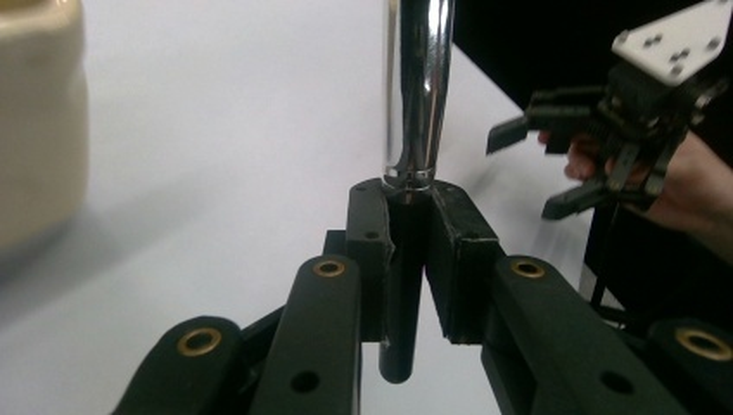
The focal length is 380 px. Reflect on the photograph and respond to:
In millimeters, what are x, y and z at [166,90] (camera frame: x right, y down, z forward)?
(-128, -75, 239)

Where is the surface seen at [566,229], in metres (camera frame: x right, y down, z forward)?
(0.217, 0.023, 0.407)

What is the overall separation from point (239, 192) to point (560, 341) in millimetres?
206

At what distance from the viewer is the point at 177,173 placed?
0.214 m

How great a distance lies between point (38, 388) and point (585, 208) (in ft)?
1.006

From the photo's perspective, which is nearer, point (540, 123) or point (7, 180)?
point (7, 180)

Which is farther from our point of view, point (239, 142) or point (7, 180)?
point (239, 142)

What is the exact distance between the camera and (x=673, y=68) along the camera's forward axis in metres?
0.246

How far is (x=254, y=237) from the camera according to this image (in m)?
0.218

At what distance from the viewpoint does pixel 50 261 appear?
162 millimetres

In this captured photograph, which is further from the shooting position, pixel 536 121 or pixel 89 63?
pixel 536 121

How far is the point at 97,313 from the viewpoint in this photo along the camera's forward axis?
161 mm

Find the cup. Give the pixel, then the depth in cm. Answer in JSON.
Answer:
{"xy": [38, 120], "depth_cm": 11.9}

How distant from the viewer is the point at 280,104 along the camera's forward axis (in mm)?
285

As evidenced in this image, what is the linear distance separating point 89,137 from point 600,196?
0.318m

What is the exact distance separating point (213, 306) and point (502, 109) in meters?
0.419

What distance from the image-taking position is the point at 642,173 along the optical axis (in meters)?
0.284

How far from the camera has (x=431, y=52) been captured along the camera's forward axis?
82 mm
